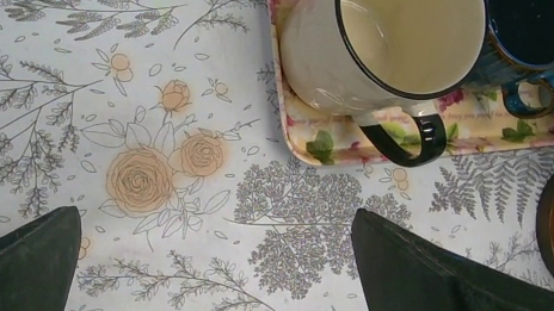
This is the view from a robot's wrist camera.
Determine whether a 0.04 metres forward translation of the gripper moves the fingertips beyond the point level with the shiny black curved handle at (430, 124). Return JSON. Answer: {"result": false}
Is the shiny black curved handle at (430, 124) to the right of the robot's fingers? Return JSON. Answer: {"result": true}
